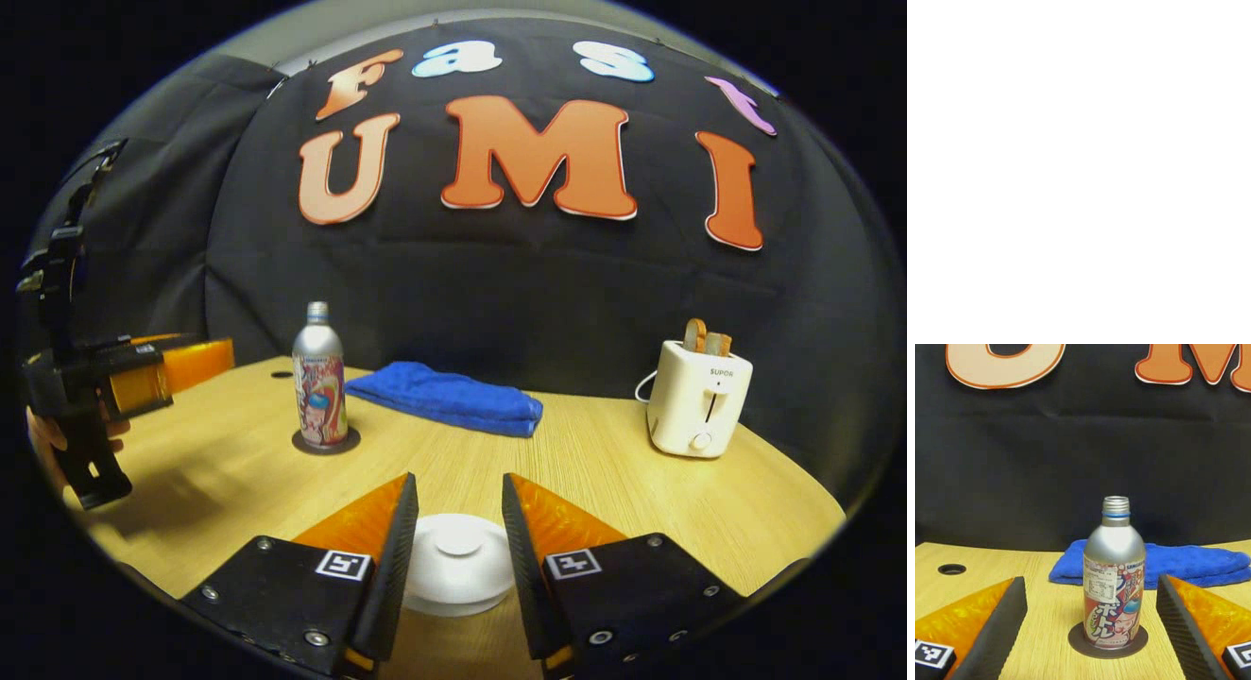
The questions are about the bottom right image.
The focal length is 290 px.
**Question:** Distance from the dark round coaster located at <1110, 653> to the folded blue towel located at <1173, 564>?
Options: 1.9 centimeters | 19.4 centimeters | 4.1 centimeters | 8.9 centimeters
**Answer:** 19.4 centimeters

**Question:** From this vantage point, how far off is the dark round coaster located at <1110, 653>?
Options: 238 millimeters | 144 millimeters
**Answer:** 238 millimeters

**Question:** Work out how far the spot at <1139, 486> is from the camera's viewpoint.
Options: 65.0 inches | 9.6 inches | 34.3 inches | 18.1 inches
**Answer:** 18.1 inches

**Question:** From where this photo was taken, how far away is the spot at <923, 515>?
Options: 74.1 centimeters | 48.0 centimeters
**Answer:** 48.0 centimeters

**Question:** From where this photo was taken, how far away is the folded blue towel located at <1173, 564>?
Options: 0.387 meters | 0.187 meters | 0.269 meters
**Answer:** 0.387 meters

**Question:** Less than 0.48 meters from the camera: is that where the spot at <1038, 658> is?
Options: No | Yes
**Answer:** Yes

